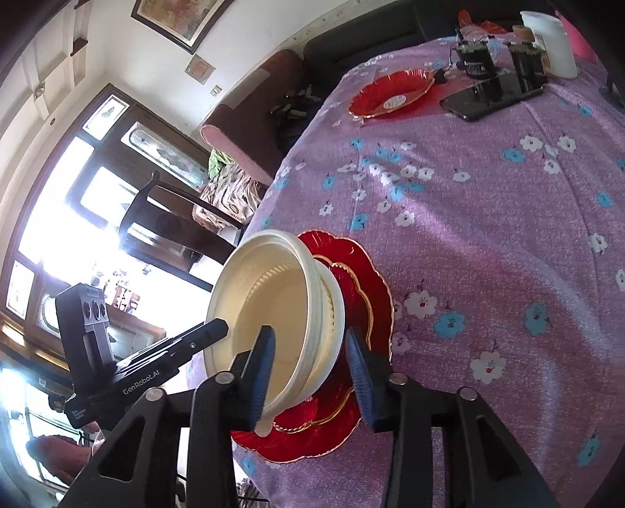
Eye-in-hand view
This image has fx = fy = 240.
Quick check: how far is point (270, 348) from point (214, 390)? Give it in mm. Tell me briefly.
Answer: Somewhere around 38mm.
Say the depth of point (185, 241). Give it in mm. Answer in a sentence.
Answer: The depth is 978mm.
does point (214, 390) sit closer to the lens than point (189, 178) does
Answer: Yep
